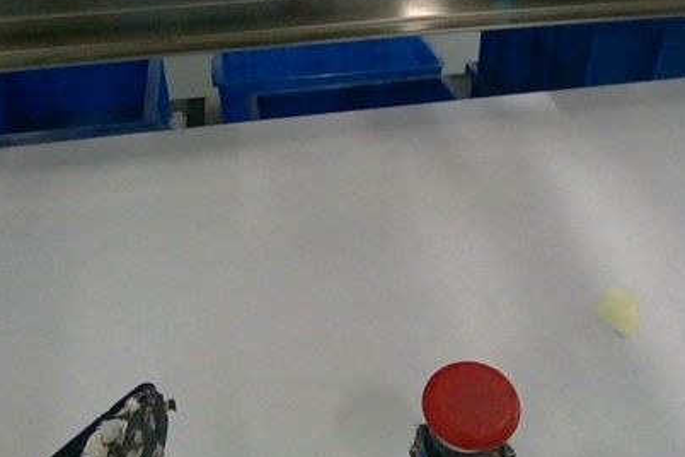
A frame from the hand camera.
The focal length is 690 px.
Along the gripper's pointing direction, how far is the fingertip plane from the red button at (469, 433) (centimeters)?
Answer: about 11 centimetres
What translation, sideways and vertical only, points the jaws at the red button at (469, 433) (centimeters)?
Answer: right: 2 centimetres, then down: 12 centimetres
